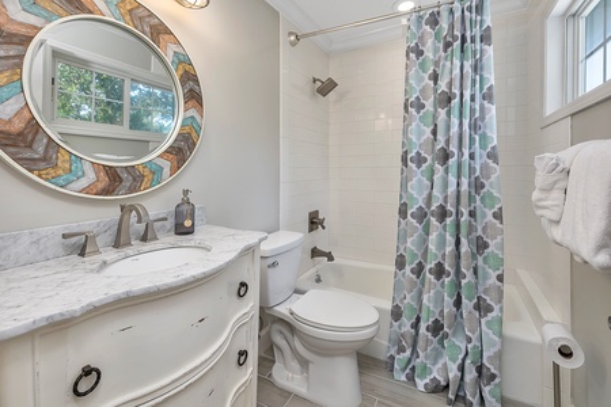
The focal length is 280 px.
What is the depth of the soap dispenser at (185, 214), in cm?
127.0
